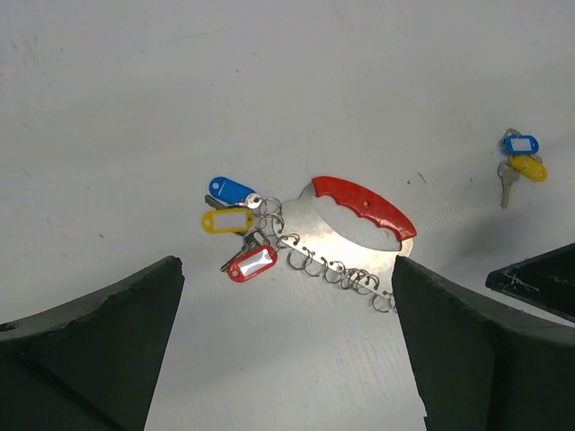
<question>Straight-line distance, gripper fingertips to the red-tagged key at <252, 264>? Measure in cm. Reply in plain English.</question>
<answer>My estimate: 18.7 centimeters.</answer>
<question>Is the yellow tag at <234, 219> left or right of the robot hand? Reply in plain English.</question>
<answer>Left.</answer>
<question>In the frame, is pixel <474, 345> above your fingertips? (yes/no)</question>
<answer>No.</answer>
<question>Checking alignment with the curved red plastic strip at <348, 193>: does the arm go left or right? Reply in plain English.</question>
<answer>Should be right.</answer>
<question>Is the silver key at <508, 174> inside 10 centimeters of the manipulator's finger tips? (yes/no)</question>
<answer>No</answer>
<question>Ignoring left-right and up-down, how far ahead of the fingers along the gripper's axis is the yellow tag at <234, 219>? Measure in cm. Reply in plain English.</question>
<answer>About 13.2 centimeters, forward only.</answer>
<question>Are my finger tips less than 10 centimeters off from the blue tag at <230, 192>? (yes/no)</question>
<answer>No</answer>
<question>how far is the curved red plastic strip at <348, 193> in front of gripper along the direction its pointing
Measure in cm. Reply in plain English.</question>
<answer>Roughly 16.4 centimeters.</answer>
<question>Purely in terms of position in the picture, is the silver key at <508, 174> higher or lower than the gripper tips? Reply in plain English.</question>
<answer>In the picture, the silver key at <508, 174> appears higher than the gripper tips.</answer>
